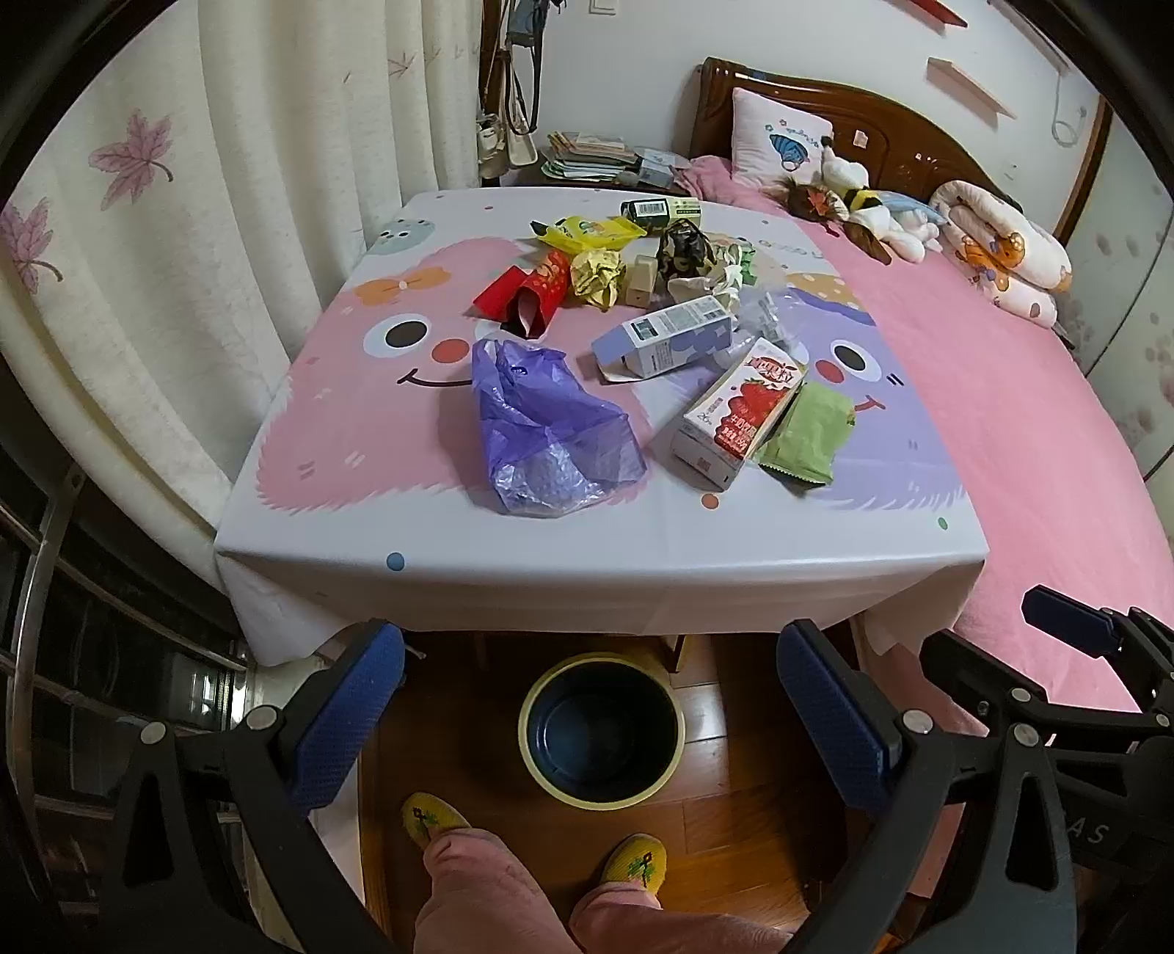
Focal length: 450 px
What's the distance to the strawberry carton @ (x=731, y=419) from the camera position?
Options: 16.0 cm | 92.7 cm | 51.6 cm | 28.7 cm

28.7 cm

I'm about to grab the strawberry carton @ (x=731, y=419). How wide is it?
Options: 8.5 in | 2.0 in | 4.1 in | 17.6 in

2.0 in

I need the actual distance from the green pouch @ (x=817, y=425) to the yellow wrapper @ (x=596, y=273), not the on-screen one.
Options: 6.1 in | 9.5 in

9.5 in

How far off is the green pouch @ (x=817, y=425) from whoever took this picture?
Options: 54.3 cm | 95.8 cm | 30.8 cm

30.8 cm

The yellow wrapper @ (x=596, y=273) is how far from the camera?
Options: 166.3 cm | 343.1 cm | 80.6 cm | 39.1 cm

39.1 cm

